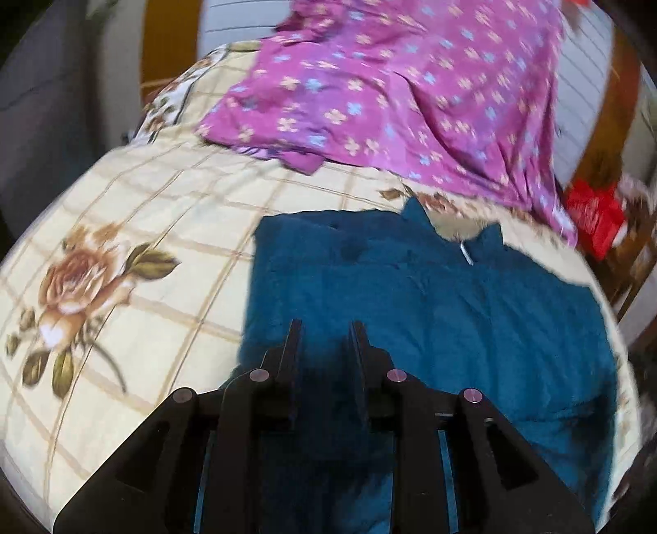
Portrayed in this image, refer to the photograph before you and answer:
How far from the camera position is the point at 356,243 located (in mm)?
259

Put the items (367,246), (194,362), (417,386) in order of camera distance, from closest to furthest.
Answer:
(417,386) < (194,362) < (367,246)

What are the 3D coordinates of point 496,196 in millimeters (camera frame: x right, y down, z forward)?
(556, -235, 664)

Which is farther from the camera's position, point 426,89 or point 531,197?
point 531,197

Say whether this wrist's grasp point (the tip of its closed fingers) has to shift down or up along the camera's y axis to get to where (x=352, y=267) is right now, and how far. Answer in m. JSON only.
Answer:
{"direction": "up", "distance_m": 0.036}

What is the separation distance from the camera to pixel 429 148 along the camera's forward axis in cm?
67.6

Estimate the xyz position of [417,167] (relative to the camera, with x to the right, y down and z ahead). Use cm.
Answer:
(25.7, -28.3, 63.2)

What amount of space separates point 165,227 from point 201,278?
114mm

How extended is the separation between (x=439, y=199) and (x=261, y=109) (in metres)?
0.431

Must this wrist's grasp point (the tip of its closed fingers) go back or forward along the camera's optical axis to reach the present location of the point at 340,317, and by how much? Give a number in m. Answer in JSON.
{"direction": "forward", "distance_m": 0.058}

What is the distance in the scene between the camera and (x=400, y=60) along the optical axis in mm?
562

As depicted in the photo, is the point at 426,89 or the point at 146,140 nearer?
the point at 146,140

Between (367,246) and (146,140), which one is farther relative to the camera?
(146,140)

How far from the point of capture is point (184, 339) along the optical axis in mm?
205

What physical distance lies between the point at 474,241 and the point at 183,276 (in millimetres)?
396

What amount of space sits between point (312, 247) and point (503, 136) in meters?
0.878

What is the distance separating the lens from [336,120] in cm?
48.6

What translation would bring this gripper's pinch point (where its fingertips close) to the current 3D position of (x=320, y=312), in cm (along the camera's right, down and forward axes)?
(-0.4, -0.2, 5.9)

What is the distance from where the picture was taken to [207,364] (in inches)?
7.66

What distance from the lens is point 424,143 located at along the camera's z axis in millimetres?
666

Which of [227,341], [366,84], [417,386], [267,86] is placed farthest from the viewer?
[366,84]

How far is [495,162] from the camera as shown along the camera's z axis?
671 mm

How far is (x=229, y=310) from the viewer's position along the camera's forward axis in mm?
236

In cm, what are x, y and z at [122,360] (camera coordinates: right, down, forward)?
(-19.3, 8.7, 17.1)

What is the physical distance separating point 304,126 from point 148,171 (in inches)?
13.20

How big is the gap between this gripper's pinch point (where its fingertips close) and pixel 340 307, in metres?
0.066

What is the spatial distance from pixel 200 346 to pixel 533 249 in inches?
25.61
